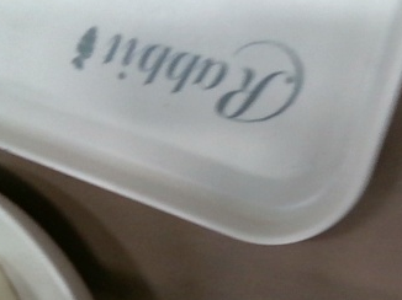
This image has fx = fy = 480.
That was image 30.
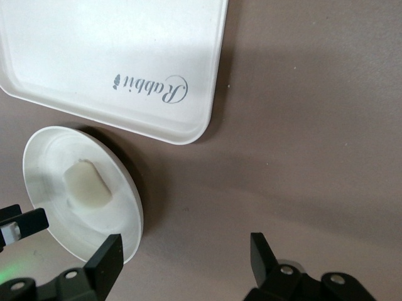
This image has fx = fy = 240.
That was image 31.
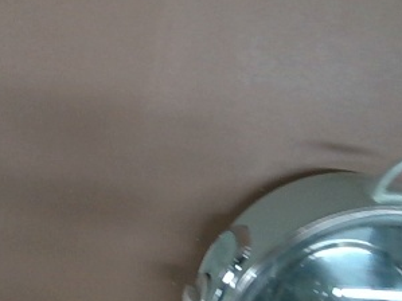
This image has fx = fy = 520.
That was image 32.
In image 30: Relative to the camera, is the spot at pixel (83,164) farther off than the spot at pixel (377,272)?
Yes
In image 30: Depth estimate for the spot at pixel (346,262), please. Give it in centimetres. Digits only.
15.7
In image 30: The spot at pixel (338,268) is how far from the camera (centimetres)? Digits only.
15.8
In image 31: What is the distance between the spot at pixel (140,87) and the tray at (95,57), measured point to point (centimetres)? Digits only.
6.4
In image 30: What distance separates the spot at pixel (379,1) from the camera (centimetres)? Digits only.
13.9
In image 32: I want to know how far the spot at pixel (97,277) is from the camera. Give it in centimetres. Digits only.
49.1
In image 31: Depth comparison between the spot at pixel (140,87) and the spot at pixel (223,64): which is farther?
spot at pixel (140,87)
